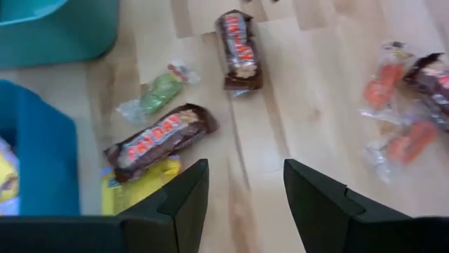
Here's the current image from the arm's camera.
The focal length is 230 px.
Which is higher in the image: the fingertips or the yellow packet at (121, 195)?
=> The fingertips
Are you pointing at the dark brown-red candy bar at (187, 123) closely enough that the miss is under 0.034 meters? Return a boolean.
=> False
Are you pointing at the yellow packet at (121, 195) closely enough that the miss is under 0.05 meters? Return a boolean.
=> False
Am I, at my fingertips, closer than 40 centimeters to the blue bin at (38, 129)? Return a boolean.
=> True
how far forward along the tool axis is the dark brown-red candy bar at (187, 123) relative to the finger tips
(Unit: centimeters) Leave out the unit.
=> 9.1
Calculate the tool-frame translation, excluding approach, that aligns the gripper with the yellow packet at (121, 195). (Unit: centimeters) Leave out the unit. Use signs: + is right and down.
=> [-10.3, 6.8]
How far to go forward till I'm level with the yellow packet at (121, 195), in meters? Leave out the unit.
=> 0.069
